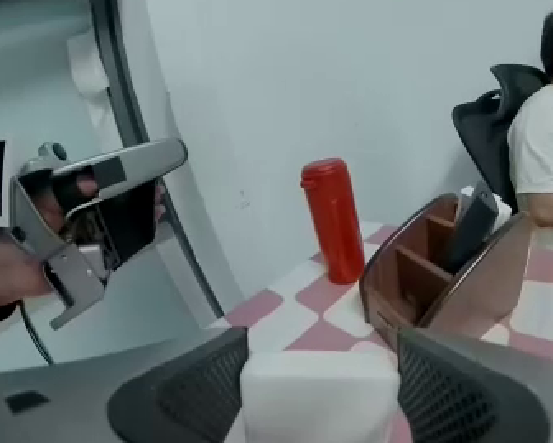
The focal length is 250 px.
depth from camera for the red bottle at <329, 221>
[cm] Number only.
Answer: 32.3
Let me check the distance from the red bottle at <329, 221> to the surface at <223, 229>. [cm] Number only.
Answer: 29.4
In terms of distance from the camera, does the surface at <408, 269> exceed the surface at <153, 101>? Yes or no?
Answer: no
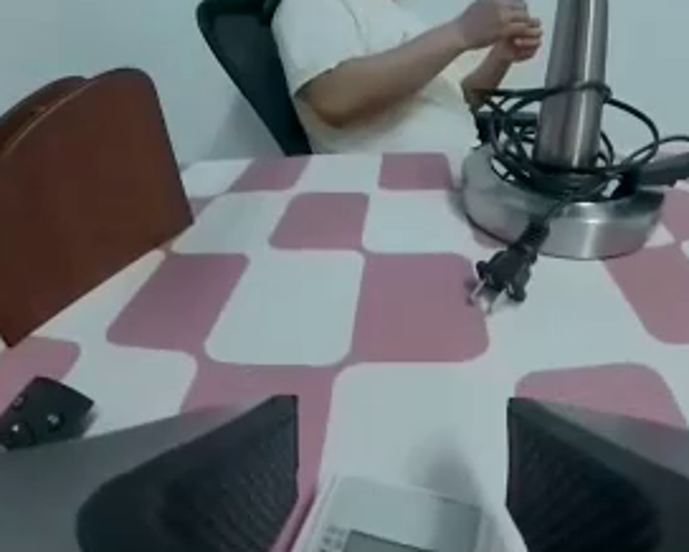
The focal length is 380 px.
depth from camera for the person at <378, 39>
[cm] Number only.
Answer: 62.6
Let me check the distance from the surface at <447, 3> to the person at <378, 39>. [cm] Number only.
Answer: 45.7
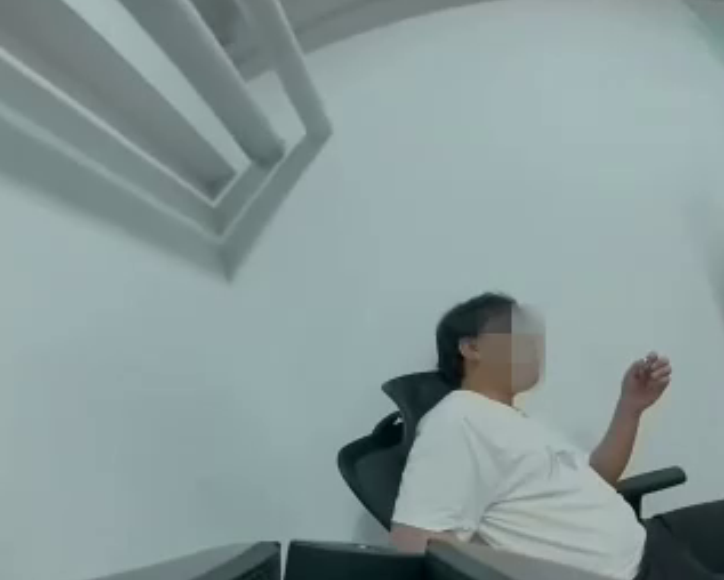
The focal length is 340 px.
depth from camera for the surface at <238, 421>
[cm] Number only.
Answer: 94.7
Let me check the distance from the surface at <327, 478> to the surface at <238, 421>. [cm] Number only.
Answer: 33.5
